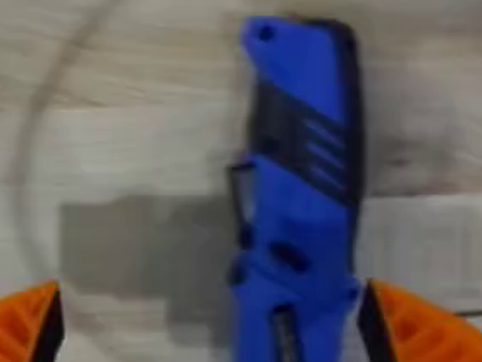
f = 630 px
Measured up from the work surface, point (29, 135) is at 0 inches.
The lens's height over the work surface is 11 inches.
